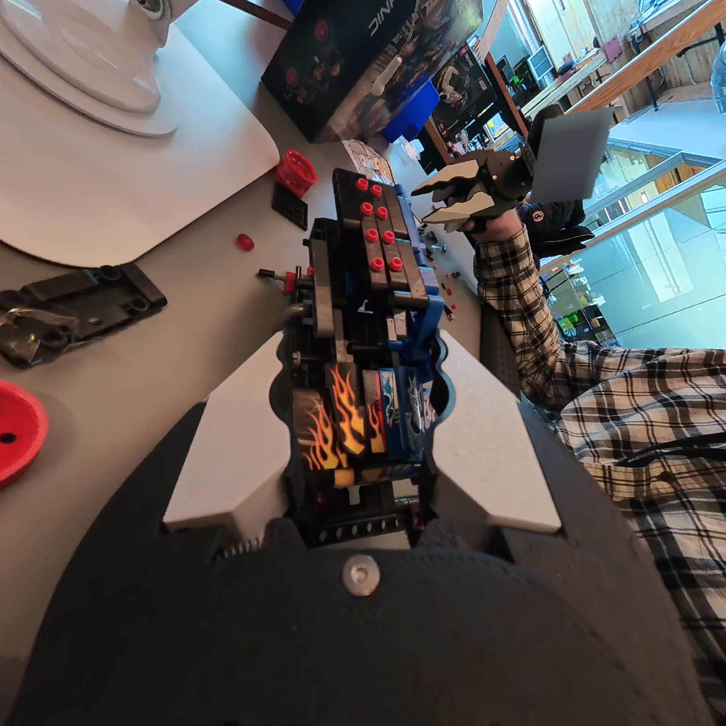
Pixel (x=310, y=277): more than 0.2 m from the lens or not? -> No
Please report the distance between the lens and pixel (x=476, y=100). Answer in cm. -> ~136.8 cm
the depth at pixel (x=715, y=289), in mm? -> ~3110 mm
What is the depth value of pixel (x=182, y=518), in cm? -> ~6.1 cm
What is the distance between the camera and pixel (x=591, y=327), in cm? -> ~419.9 cm
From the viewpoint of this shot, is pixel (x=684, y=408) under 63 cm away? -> Yes
